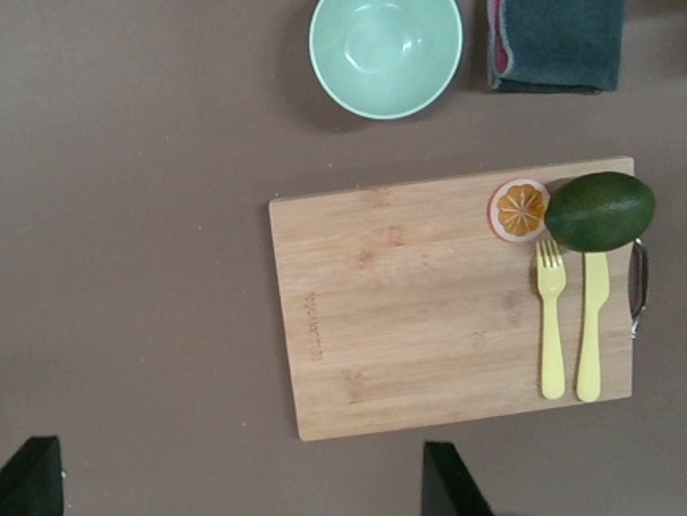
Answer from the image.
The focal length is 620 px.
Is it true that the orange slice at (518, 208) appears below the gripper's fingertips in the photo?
no
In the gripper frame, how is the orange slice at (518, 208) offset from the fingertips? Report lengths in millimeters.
right by 219, up by 36, forward by 386
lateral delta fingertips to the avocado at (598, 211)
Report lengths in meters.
right by 0.265
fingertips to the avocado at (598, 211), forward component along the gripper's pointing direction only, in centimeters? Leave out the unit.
33.4
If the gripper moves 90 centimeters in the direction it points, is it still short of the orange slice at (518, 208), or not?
no
